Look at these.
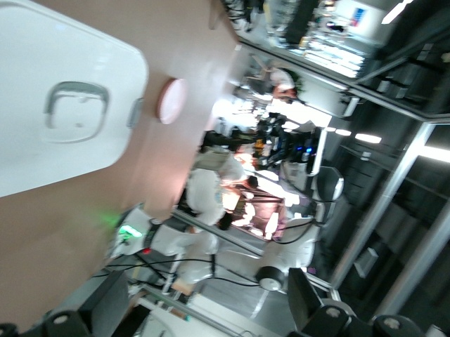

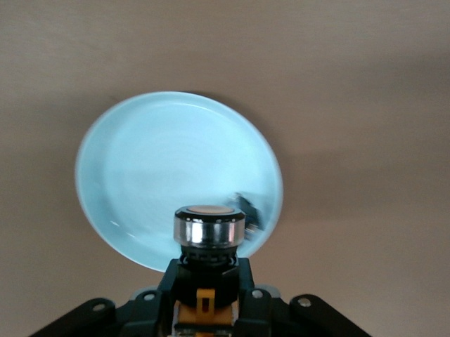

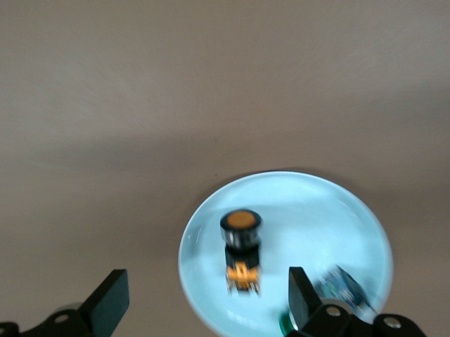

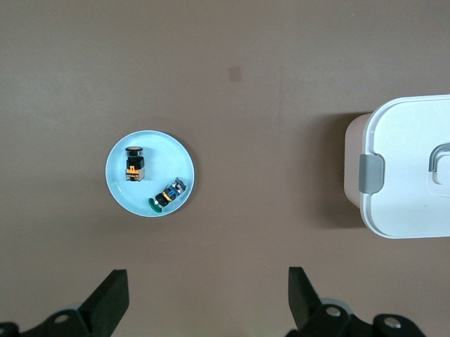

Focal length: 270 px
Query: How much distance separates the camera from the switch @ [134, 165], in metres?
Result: ~0.551 m
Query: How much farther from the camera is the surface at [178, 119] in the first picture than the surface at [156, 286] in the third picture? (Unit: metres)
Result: 0.927 m
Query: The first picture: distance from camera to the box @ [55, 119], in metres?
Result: ~0.368 m
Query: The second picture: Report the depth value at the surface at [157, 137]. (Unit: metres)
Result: ~0.248 m
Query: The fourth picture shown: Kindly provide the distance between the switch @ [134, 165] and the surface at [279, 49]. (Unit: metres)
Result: ~0.378 m
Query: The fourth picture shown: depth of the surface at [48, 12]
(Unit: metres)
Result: ~0.533 m
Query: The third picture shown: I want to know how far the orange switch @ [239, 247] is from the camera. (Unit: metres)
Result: ~0.222 m
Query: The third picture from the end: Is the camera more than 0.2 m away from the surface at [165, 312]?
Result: nope
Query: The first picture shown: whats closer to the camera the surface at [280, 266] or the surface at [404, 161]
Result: the surface at [280, 266]
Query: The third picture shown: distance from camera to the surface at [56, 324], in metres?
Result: ~0.100 m
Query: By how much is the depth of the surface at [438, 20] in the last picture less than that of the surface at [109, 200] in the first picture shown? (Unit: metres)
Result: 0.387 m
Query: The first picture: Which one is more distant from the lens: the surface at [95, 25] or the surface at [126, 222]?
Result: the surface at [126, 222]
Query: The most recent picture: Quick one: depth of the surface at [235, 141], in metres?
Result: ~0.582 m
